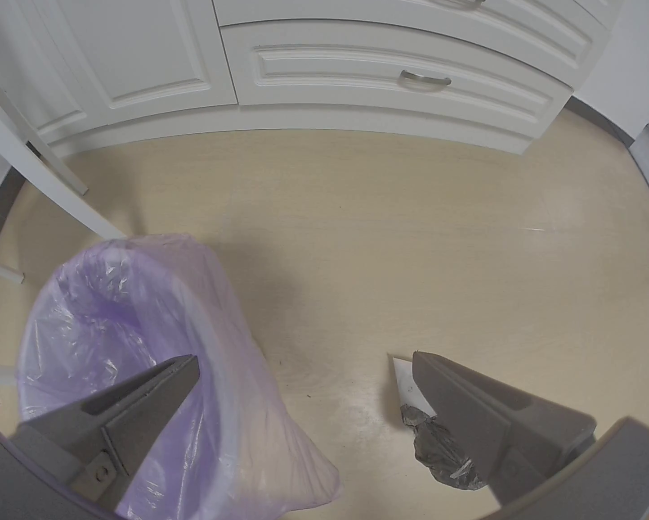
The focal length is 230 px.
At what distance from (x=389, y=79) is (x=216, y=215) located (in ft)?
1.48

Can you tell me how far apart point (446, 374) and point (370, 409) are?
31.4 centimetres

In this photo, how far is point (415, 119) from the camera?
19.03 inches

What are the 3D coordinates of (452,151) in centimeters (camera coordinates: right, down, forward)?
(33.6, -27.2, 52.7)

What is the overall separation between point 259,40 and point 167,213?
39.3 cm

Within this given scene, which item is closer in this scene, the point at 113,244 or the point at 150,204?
the point at 113,244

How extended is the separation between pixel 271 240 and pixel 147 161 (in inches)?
16.98

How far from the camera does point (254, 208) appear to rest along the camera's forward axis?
43.8cm

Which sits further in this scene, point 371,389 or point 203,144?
point 203,144

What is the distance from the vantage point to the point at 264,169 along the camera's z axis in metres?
0.47

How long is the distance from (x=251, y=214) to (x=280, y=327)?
0.22 m

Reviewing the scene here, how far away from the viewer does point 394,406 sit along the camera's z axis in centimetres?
32.8

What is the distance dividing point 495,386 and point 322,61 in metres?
0.51

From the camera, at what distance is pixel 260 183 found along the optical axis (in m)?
0.46

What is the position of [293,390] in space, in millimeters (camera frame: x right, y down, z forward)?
(-43, 199, 330)

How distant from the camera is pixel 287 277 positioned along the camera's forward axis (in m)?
0.39

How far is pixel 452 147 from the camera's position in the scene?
0.53m

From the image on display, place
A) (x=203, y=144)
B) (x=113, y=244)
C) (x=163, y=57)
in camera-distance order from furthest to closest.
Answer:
(x=203, y=144)
(x=163, y=57)
(x=113, y=244)

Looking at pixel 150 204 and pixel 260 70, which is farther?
pixel 150 204

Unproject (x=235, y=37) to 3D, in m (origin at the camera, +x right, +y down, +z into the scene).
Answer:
(-0.152, -0.400, 0.292)

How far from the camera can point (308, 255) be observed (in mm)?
409

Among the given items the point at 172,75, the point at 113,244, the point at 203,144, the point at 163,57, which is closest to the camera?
the point at 113,244

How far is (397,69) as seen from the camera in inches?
14.33
